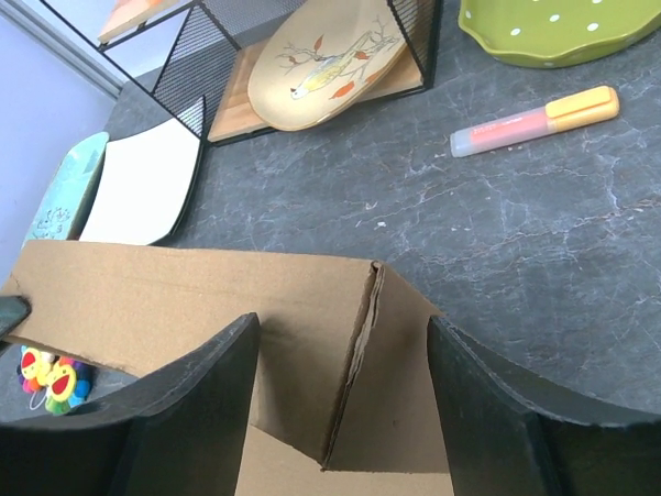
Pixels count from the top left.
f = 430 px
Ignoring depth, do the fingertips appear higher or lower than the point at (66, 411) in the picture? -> Higher
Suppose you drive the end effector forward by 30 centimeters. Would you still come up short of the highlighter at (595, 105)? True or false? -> False
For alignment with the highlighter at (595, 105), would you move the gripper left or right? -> Right
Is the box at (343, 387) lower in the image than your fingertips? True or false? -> True
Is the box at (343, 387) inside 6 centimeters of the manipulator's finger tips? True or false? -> True
